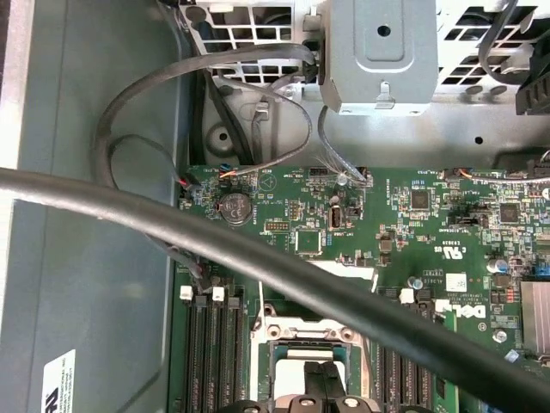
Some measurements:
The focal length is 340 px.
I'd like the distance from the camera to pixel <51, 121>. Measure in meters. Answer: 0.111 metres.
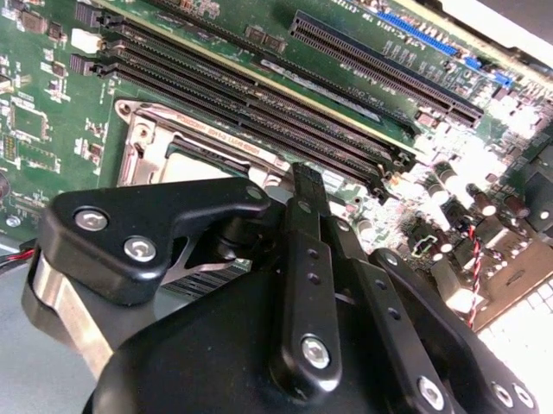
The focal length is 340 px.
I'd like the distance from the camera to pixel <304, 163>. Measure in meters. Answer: 0.172 metres.
